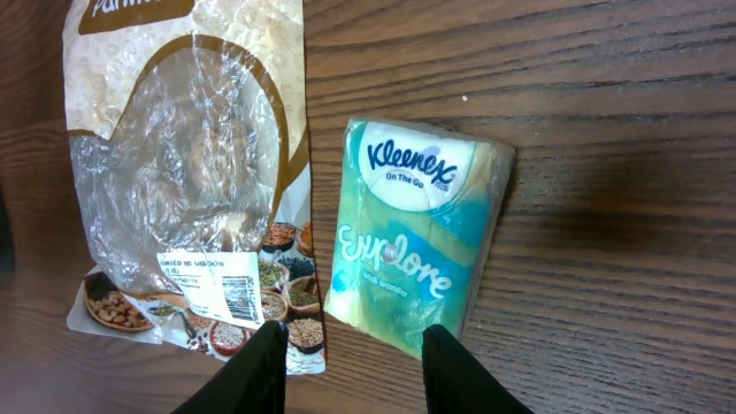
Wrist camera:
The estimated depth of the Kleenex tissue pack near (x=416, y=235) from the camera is 5 inches.
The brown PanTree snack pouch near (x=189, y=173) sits 7 inches from the camera.
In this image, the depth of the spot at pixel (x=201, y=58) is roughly 6 inches.
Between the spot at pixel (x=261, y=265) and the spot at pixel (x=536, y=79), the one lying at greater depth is the spot at pixel (x=261, y=265).
